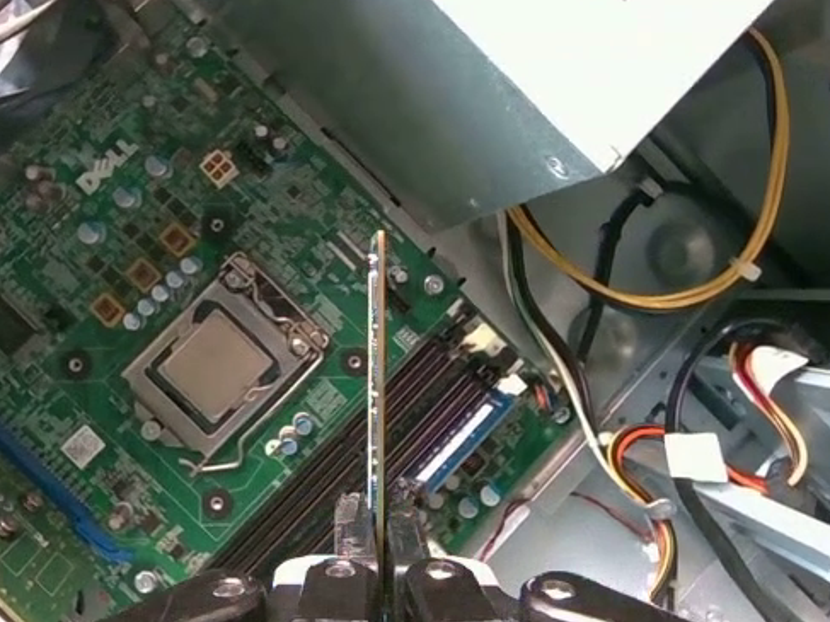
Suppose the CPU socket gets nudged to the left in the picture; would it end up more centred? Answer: no
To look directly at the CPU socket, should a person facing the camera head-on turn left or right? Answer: right
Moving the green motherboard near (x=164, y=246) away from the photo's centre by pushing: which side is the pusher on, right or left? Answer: right
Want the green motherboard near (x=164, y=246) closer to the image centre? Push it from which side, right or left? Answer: left
